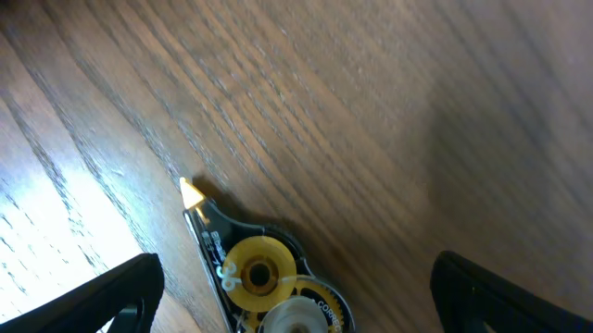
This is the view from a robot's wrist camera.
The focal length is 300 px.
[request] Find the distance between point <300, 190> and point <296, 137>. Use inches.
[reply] roughly 0.9 inches
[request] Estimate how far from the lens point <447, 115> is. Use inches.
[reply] roughly 5.6 inches
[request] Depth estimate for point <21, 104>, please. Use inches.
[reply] roughly 4.8 inches
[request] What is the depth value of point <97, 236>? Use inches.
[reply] roughly 4.8 inches
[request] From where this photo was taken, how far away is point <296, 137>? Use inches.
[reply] roughly 5.3 inches
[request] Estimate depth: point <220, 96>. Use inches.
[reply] roughly 5.2 inches
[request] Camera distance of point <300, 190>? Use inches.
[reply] roughly 5.2 inches
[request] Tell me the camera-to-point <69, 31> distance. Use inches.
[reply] roughly 4.9 inches
